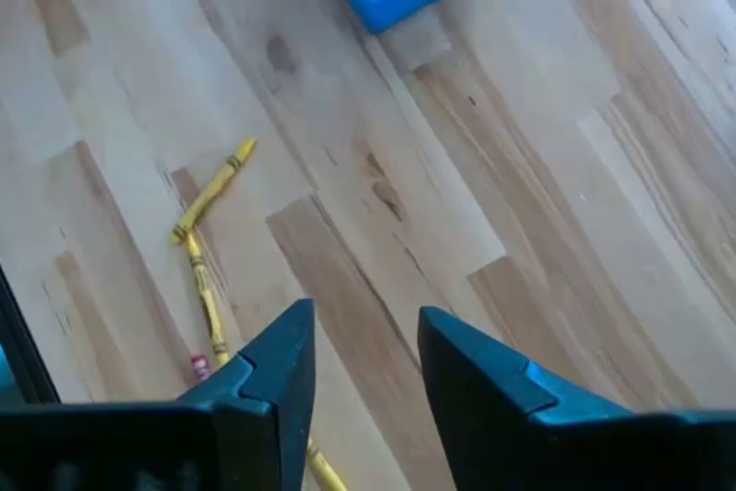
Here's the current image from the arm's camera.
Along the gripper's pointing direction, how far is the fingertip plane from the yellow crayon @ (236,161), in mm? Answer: 215 mm
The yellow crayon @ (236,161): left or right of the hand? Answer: Left
